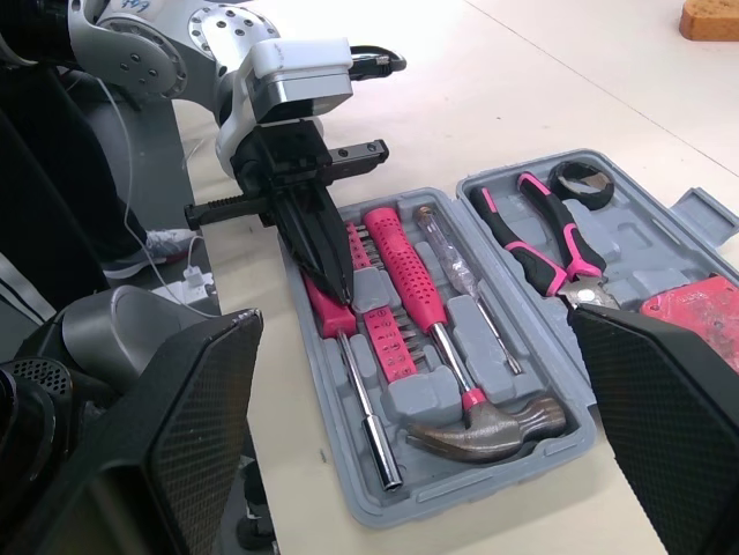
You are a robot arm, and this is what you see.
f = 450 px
When the spot at pixel <95, 311> and the spot at pixel <713, 409> are compared by camera distance, the farther is the spot at pixel <95, 311>.
Along the camera's viewing axis, the spot at pixel <430, 363> is 24.3 centimetres out.
The distance between the lens and the spot at pixel <223, 300> is 29.3 centimetres.
From the spot at pixel <597, 162> to the spot at pixel <669, 386> it is 31.1 centimetres.
Looking at the spot at pixel <669, 386> and the spot at pixel <625, 285>, what sits nearer the lens is the spot at pixel <669, 386>.
